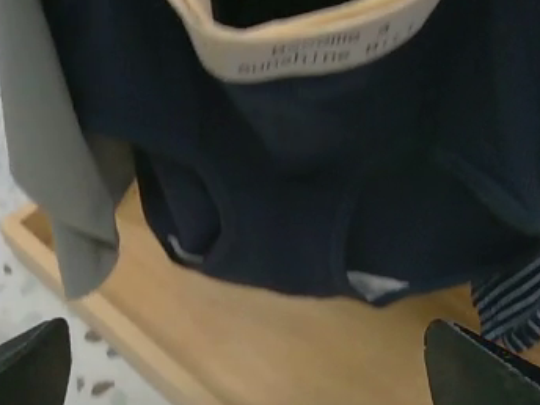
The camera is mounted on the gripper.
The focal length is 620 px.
- Find the depth of point (410, 14).
- 17.6 cm
- How far back from the lens is point (149, 240)?
- 59.4 cm
- what's the gap in depth from point (98, 127) to point (325, 209)
- 6.9 cm
- What is the depth value of point (226, 74)?
- 18.8 cm
- How far back from the lens is point (206, 98)?
- 25.0 cm
